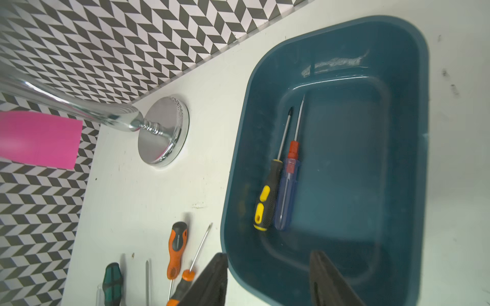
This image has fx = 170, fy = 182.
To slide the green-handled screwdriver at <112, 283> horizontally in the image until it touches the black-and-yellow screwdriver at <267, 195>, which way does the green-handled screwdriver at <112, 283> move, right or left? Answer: Right.
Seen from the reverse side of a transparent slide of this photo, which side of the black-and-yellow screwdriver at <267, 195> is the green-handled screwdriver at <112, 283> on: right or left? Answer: Right.
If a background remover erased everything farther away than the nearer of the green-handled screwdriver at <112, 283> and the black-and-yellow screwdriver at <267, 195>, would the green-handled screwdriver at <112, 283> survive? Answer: No.
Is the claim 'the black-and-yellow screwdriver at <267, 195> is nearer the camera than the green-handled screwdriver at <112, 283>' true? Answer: Yes.
